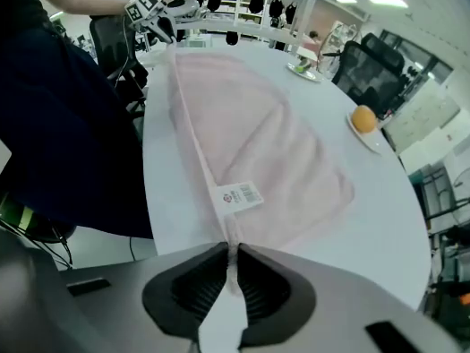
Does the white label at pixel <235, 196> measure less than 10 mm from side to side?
No.

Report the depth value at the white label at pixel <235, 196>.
178 mm.

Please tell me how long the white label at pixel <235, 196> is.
60 mm.

